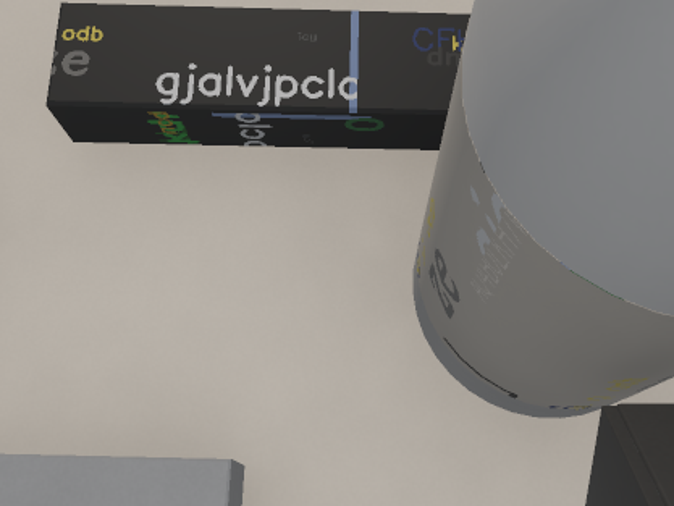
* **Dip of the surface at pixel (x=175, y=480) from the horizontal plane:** 0 degrees
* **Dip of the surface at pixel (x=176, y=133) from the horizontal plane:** 90 degrees
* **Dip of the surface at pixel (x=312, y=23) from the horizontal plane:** 0 degrees
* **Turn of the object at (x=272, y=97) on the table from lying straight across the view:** 1 degree
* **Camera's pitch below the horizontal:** 71 degrees
